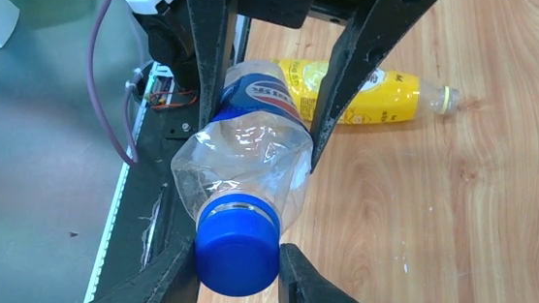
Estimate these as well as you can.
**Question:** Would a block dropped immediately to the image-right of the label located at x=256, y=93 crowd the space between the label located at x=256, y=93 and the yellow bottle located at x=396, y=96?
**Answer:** Yes.

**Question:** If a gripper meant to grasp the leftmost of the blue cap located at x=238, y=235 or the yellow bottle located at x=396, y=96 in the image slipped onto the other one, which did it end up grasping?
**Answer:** The yellow bottle.

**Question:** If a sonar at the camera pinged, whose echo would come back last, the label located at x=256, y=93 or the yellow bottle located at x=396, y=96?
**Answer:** The yellow bottle.

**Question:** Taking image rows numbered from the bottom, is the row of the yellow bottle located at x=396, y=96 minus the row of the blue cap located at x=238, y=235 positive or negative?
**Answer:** Positive.

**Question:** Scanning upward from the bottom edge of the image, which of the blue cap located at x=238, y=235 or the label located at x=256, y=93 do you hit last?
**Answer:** The label.

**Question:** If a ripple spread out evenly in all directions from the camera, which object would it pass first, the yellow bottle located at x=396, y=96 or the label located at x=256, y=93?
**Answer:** The label.

